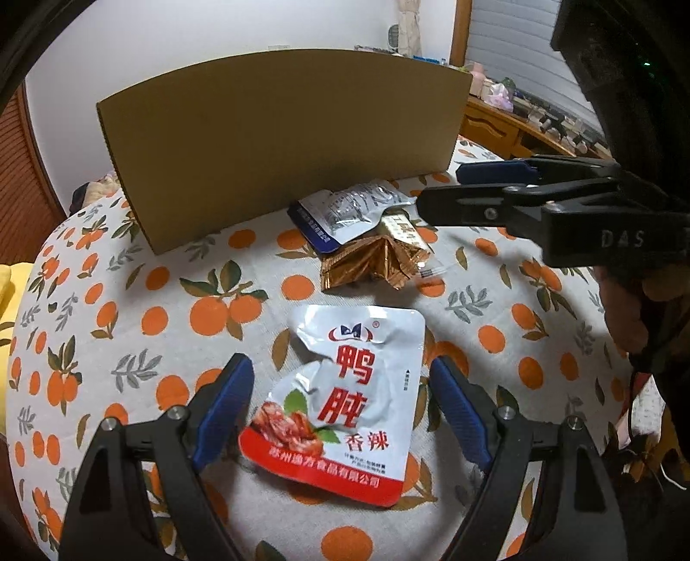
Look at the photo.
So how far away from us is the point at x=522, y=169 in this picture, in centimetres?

Around 13.4 cm.

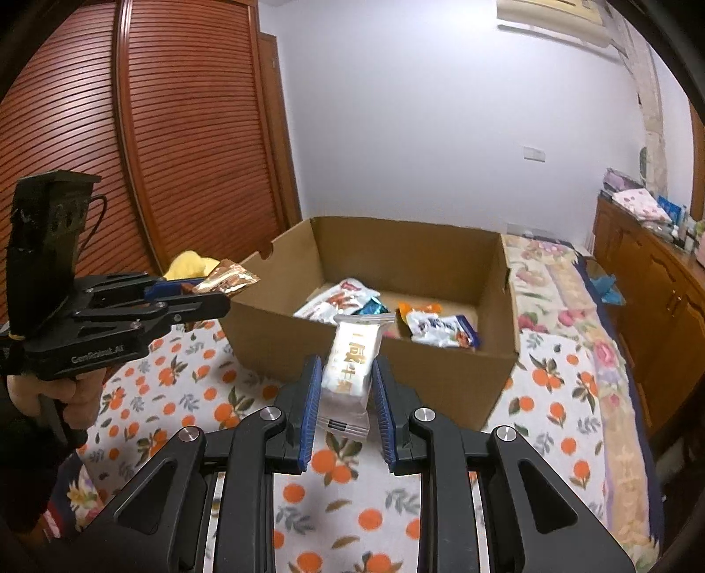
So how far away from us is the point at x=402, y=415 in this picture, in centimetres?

Around 7.8 cm.

